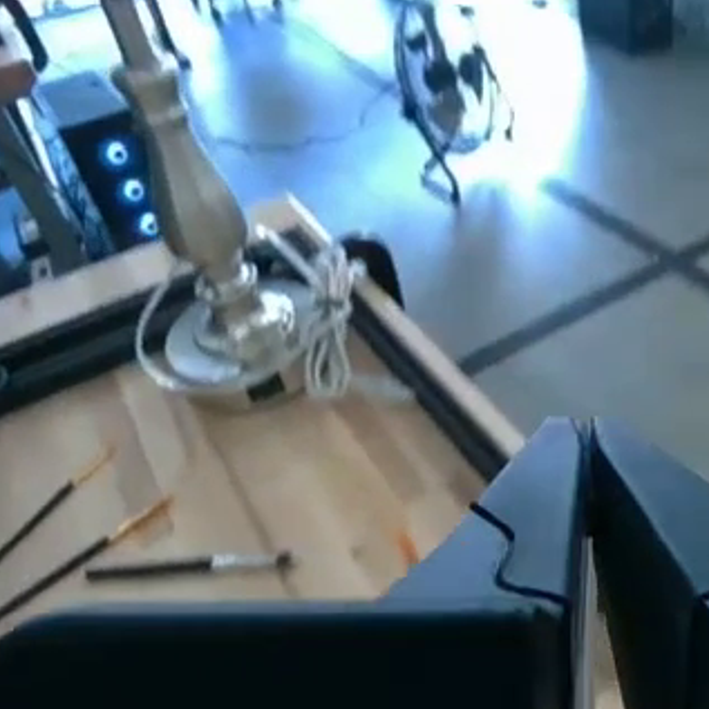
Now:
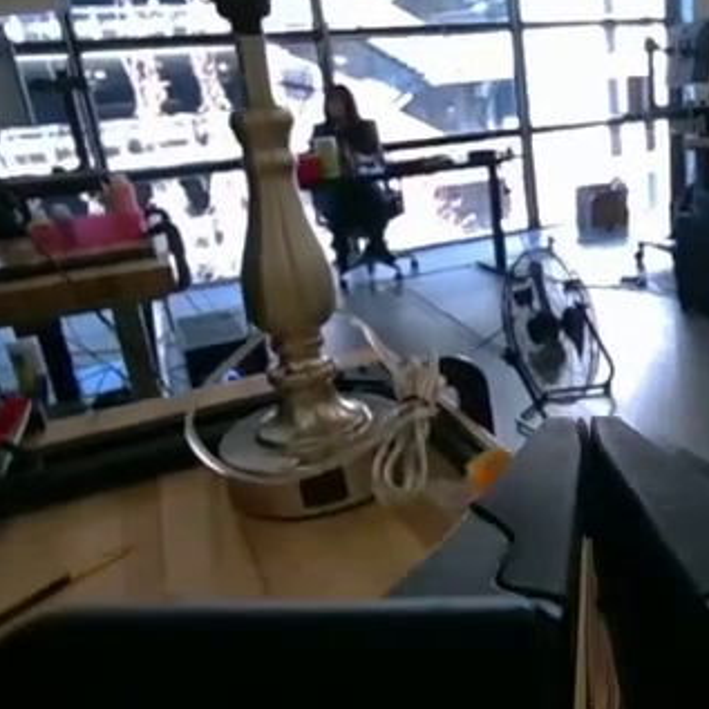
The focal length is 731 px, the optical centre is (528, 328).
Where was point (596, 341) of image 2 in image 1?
[494, 82]
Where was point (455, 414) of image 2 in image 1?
[364, 294]
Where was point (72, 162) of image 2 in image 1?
out of view
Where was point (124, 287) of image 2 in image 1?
out of view
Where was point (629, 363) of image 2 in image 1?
[529, 104]
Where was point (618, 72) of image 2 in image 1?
out of view
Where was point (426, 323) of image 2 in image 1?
[314, 58]
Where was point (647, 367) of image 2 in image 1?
[548, 108]
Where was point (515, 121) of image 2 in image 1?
out of view
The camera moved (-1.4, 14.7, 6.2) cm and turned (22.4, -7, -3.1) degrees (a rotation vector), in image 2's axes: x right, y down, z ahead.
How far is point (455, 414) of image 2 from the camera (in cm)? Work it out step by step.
Match in image 1: (364, 294)
Lens distortion: small
With the camera's turn undone = (364, 294) rotated by (-22.4, 7, 3.1) degrees = (444, 581)
Shift in y = 581 - 414 = 167 px
Pixels from centre = 581 - 328 = 253 px
Depth = (focal length · move down - pixels from centre · move ahead) / shift = (731 · 14.7 - 253 · 6.2) / 167 = (10745.7 - 1568.6) / 167 = 9177.1 / 167 = 55.0 cm
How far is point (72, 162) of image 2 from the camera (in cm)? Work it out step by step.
Match in image 1: out of view, so can't triangulate
Depth by eye ≈ 334.2 cm
